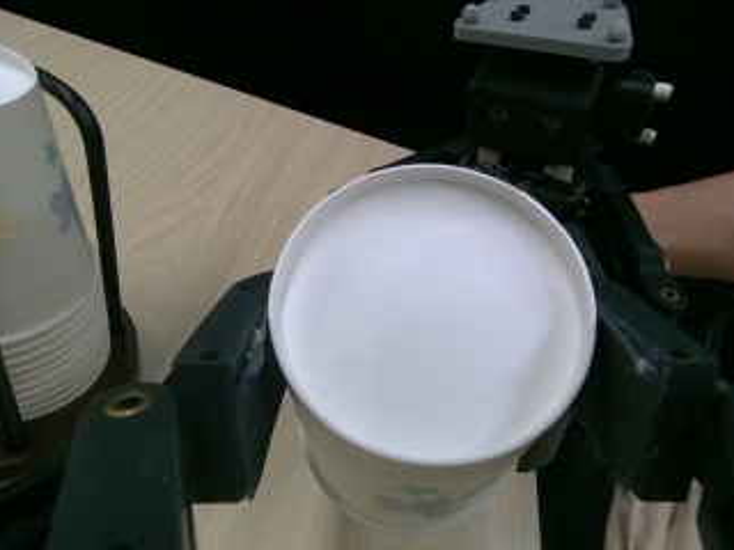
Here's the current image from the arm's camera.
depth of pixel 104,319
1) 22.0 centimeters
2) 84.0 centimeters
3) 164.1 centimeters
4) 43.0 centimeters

1)

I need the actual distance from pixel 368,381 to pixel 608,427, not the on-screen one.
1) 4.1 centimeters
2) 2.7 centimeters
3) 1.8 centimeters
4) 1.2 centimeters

1)

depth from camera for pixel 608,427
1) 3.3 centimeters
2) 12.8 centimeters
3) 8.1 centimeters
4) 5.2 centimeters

3)

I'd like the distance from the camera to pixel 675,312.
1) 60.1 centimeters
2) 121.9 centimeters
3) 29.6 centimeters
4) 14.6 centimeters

4)

